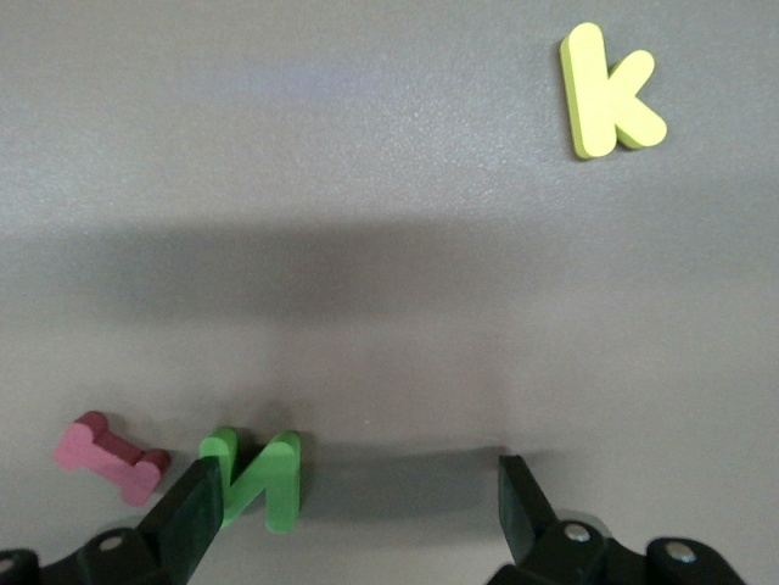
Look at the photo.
(1) From fingertips to the dark red letter at (111,457), what's the distance? Use centimeters. Tell me briefly.
Solution: The gap from the gripper tips to the dark red letter at (111,457) is around 7.9cm.
